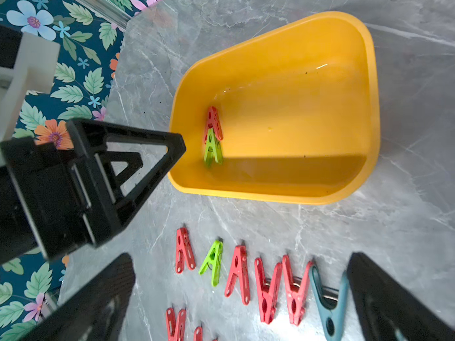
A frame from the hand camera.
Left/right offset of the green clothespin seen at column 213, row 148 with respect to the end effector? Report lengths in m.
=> left: 0.032
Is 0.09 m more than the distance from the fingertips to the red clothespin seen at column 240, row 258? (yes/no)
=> No.
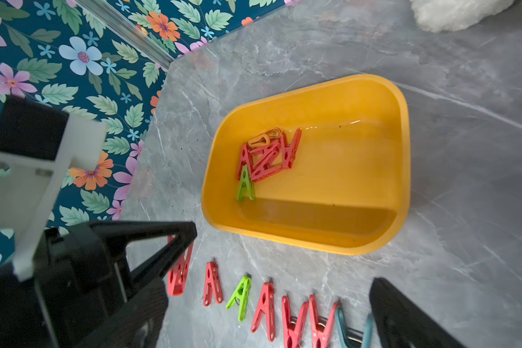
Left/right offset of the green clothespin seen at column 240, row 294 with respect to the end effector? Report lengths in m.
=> left: 0.031
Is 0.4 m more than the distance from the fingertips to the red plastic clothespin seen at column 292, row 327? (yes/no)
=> Yes.
